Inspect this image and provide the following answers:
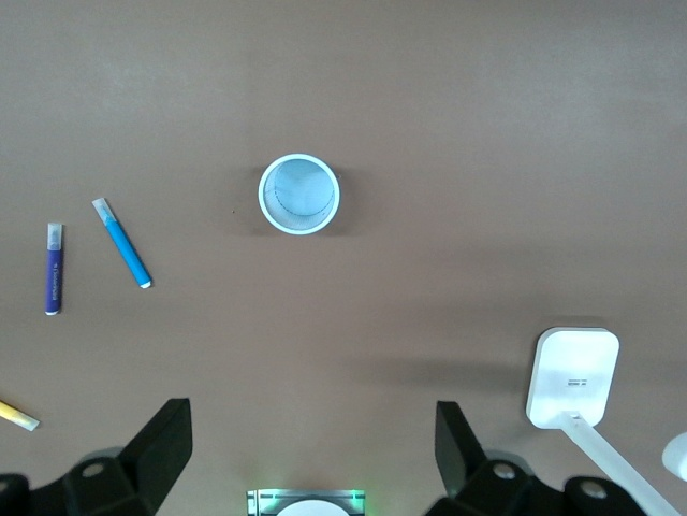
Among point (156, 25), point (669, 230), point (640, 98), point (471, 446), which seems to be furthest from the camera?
point (669, 230)

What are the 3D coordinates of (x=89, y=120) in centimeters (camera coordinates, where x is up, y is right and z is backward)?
(17.7, -32.8, -52.6)

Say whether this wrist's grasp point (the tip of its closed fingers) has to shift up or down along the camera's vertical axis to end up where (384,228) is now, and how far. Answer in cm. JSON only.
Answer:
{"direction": "up", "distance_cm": 10.3}

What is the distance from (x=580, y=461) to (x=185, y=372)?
2.152 feet

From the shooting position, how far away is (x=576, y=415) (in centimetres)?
62.8

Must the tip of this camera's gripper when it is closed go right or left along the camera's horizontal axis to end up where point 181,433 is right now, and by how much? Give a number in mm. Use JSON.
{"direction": "left", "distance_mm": 46}

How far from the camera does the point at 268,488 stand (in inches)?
26.84

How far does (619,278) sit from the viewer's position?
60.2 centimetres

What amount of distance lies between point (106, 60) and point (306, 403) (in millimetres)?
540

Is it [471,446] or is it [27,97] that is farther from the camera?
[27,97]

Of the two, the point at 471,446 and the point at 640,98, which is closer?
the point at 471,446

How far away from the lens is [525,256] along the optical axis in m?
0.589

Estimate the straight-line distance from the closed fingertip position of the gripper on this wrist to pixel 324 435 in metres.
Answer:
0.541

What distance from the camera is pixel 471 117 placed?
0.538 m

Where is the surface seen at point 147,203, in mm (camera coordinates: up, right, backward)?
(75, -267, -555)

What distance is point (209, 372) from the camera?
0.623 m

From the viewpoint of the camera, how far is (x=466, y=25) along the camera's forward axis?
20.05 inches

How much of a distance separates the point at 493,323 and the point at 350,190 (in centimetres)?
28.8

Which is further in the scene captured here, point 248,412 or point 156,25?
point 248,412

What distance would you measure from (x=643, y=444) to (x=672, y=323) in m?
0.216

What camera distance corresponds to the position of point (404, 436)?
662 mm

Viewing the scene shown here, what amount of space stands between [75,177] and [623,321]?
0.804m

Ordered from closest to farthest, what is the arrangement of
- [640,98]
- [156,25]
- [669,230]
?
1. [156,25]
2. [640,98]
3. [669,230]

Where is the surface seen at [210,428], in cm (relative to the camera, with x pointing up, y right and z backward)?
(-26.5, -21.2, -64.9)

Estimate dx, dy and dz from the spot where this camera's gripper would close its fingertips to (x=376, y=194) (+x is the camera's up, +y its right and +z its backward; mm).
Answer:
(148, 51, -397)

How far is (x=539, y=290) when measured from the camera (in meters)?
0.604

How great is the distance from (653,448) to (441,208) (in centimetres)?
54.9
